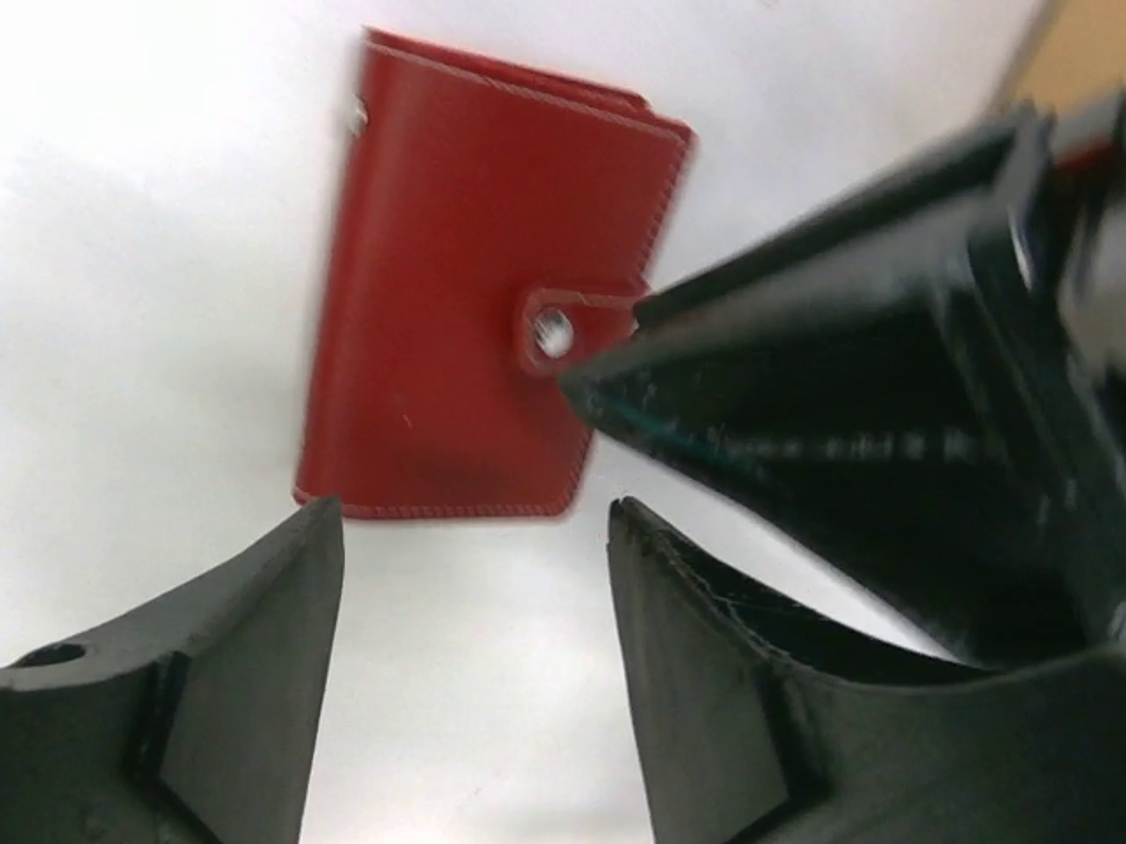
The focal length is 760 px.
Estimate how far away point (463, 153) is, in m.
0.149
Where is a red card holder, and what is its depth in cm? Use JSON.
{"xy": [514, 166], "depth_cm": 15.4}
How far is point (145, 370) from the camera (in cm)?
16.3
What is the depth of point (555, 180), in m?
0.160
